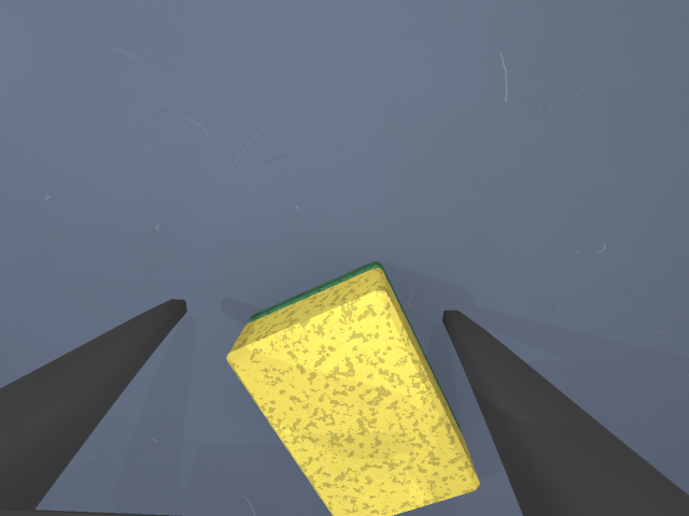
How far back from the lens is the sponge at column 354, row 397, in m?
0.111 m
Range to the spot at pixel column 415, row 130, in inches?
4.4 in
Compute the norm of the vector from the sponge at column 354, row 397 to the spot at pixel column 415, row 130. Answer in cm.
8.8 cm
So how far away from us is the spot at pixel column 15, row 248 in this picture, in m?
0.130 m
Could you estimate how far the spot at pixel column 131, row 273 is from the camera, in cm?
13.2 cm
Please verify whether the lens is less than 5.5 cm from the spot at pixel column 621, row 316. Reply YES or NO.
NO
